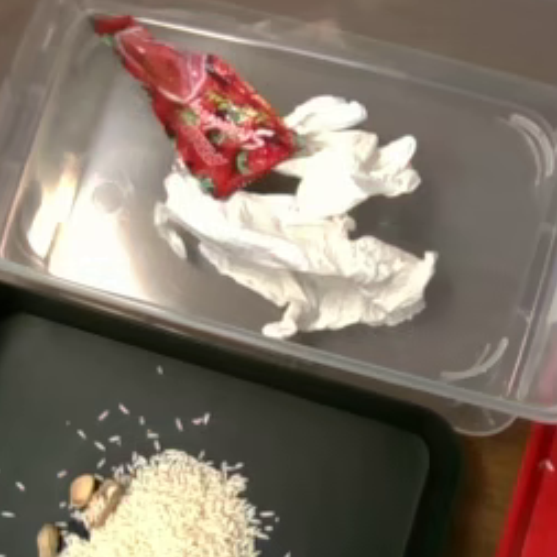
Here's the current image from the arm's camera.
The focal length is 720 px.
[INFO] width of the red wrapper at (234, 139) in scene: 0.046 metres
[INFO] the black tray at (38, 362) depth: 0.393 metres
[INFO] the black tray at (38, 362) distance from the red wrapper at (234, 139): 0.159 metres
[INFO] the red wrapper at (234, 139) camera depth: 0.363 metres
